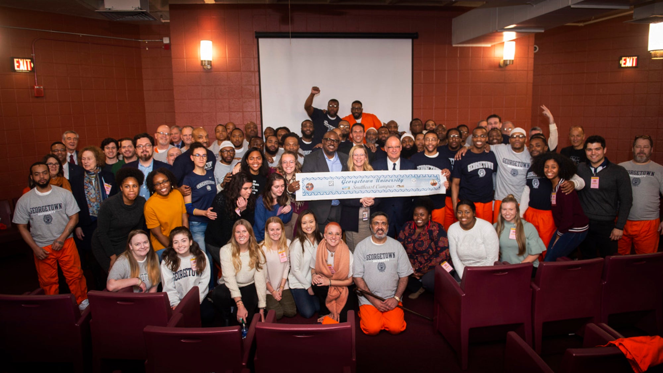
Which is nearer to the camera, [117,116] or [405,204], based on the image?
[405,204]

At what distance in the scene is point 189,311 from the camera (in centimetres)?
288

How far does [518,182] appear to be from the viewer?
4.76 meters

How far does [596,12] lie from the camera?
528 centimetres

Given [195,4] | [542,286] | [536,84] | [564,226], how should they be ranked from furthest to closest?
[536,84]
[195,4]
[564,226]
[542,286]

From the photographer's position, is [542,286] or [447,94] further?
[447,94]

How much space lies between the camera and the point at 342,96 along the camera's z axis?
795 cm

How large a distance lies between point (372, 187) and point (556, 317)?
83.8 inches

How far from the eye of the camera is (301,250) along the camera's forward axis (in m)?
3.95

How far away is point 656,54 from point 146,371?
8.42m

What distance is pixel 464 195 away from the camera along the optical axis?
497cm

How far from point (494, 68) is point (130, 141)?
717 cm

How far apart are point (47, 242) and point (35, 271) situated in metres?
2.00

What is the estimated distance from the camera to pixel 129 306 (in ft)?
8.90

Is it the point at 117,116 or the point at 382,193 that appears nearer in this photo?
the point at 382,193

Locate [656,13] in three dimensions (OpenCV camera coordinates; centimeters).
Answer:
(456, -243, 545)

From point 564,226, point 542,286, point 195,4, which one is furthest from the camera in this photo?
point 195,4

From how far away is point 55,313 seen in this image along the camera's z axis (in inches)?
107

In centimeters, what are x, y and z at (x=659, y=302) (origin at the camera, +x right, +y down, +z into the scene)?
(277, 98, 329)

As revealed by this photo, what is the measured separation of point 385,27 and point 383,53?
510mm

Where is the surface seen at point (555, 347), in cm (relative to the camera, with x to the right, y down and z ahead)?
(192, 139, 334)

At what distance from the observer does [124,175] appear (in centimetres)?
387

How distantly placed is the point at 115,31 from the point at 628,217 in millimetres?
9803
